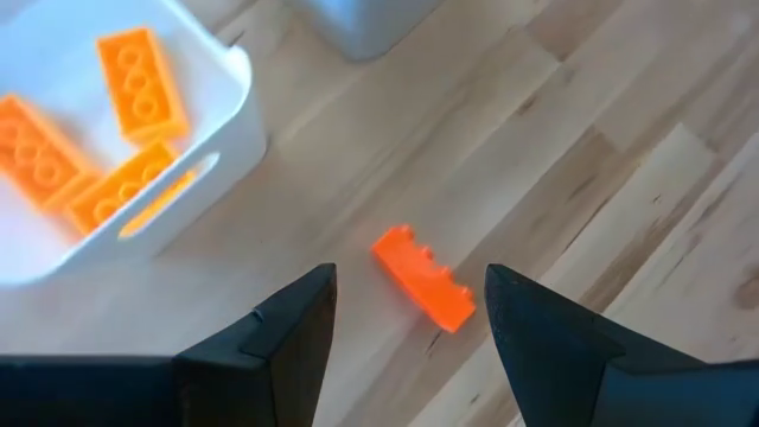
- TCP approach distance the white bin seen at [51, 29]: 17.4 cm.
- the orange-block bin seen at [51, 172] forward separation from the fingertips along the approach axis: 11.6 cm.
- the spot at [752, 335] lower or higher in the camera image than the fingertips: Lower.
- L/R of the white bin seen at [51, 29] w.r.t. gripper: Left.
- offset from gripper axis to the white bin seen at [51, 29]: 22.4 cm to the left and 8.6 cm up.
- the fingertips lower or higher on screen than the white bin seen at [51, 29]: Lower.
